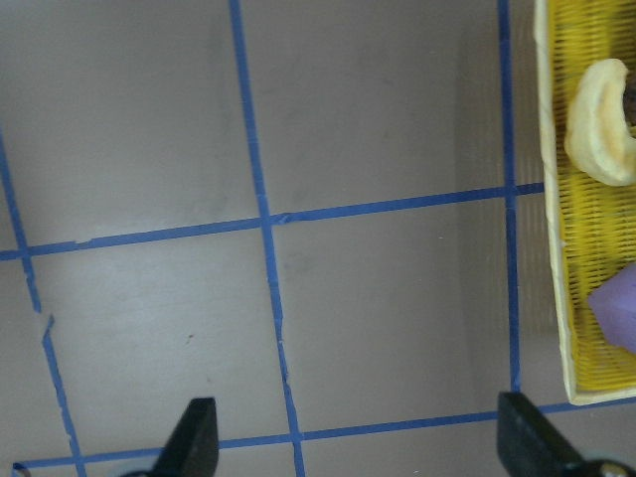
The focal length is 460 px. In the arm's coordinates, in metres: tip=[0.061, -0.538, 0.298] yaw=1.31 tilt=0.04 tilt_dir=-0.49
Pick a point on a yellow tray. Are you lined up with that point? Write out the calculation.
Yellow tray: at (577, 32)
Where the gripper would land: (337, 254)
Error right in the picture ≈ 0.216 m
Error up in the picture ≈ 0.198 m
Picture right, in the arm's axes = (cos(yaw), sin(yaw)) = (cos(1.31), sin(1.31)) = (0.258, 0.966)
Picture up, in the arm's axes = (-sin(yaw), cos(yaw)) = (-0.966, 0.258)
Move = error right · picture right + error up · picture up = 0.216 · (0.258, 0.966) + 0.198 · (-0.966, 0.258) = (-0.136, 0.260) m
Target = tip + move = (0.061, -0.538) + (-0.136, 0.260) = (-0.075, -0.278) m
Length of the move = √((-0.136)² + 0.260²) = 0.293 m
Lined up (within 0.02 m)? 0.293 ≥ 0.02, so no
